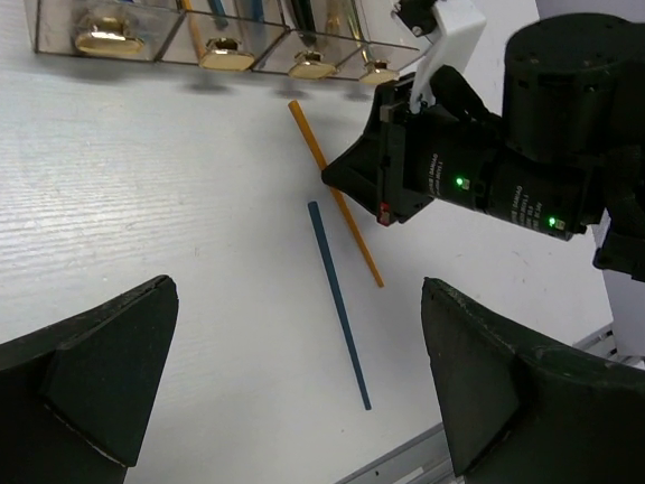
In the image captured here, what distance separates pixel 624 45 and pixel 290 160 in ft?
0.808

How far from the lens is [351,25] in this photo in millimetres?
446

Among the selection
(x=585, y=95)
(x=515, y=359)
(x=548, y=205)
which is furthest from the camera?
(x=548, y=205)

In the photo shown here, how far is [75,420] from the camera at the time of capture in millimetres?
87

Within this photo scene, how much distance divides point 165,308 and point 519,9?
75.3 centimetres

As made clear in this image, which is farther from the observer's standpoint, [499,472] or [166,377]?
[166,377]

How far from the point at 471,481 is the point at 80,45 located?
0.304m

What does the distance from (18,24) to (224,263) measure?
0.671 feet

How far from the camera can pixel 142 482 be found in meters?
0.274

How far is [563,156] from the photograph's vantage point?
0.745ft

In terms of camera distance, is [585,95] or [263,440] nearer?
[585,95]

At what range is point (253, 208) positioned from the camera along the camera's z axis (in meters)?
0.351

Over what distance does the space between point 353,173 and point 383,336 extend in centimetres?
15.6

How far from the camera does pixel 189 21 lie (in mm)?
280

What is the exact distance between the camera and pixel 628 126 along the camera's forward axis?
0.679ft

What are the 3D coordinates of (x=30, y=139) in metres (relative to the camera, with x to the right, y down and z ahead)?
(-0.181, -0.064, 0.266)

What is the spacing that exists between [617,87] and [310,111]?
0.835ft

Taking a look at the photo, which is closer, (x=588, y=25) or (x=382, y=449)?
(x=588, y=25)

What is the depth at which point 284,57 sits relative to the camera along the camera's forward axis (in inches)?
13.90

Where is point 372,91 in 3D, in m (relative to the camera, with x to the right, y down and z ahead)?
(0.051, -0.156, 0.453)

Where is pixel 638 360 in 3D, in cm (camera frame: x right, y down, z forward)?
(51.5, 19.2, 72.1)

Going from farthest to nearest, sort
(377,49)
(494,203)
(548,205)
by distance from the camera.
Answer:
1. (377,49)
2. (494,203)
3. (548,205)

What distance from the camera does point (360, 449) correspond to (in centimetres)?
37.6
